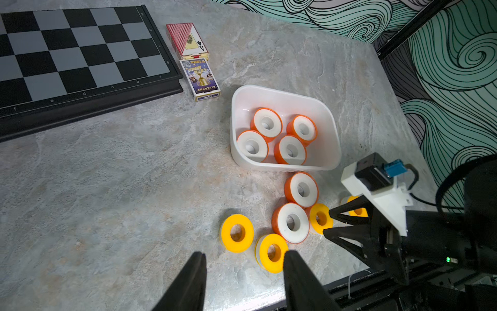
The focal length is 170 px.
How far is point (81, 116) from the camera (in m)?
0.295
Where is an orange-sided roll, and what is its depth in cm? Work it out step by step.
Location: (301, 127)
Edge pixels: (291, 120), (315, 138)
Size in pixels = sqrt((315 - 291)^2 + (138 - 120)^2) = 30 px
Real size ≈ 7.2 cm
Distance from the camera = focal length * real size / size in pixels = 170 * 7.2 / 30 = 40.8 cm
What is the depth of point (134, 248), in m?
0.266
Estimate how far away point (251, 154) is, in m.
0.347
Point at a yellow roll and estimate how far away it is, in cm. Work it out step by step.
Location: (237, 246)
Edge pixels: (226, 219), (248, 248)
Size in pixels = sqrt((248 - 226)^2 + (248 - 219)^2) = 36 px
Real size ≈ 6.0 cm
Distance from the camera = focal length * real size / size in pixels = 170 * 6.0 / 36 = 28.3 cm
